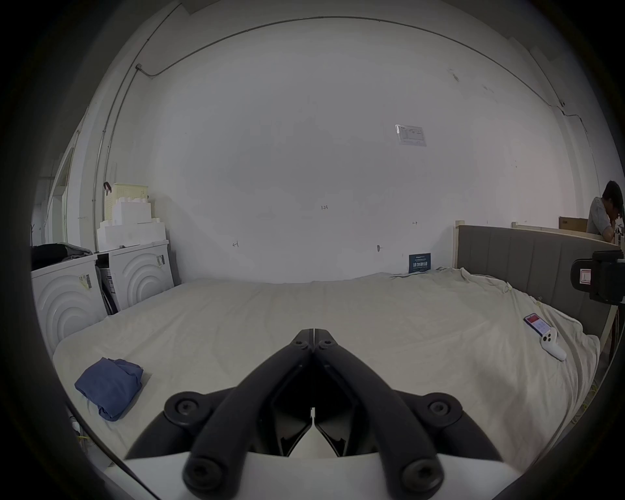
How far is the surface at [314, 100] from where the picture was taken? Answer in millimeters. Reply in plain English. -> The estimated depth of the surface at [314, 100] from the camera is 1038 millimeters.
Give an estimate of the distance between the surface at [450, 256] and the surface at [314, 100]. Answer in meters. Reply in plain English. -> Between the surface at [450, 256] and the surface at [314, 100], the distance is 1.50 meters.
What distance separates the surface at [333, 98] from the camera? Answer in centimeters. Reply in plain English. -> The surface at [333, 98] appears at a camera distance of 102 centimeters.
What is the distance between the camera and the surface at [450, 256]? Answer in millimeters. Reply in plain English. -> The surface at [450, 256] sits 1112 millimeters from the camera.
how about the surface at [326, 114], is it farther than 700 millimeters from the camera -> Yes
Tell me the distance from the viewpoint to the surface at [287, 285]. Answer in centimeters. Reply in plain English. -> The camera sees the surface at [287, 285] at a depth of 108 centimeters.
